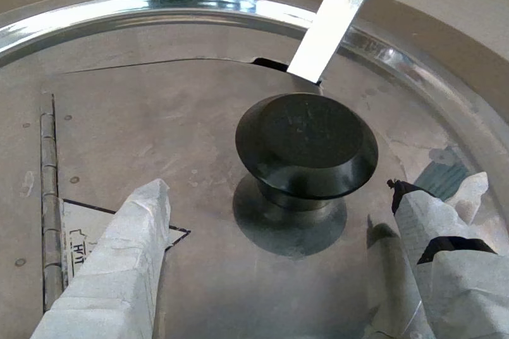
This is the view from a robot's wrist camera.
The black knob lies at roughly 5 inches from the camera.
